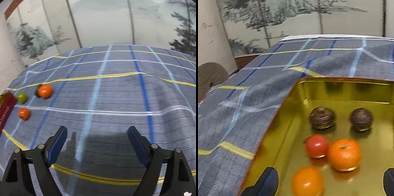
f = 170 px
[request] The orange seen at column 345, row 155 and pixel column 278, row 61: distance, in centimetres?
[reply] 40.2 cm
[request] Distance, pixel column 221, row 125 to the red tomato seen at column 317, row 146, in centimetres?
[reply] 21.0 cm
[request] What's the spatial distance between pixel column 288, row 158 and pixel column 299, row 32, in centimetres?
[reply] 121.8 cm
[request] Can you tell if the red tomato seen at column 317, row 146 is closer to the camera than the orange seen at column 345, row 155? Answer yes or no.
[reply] No
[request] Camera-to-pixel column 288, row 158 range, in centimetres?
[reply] 23.0 cm
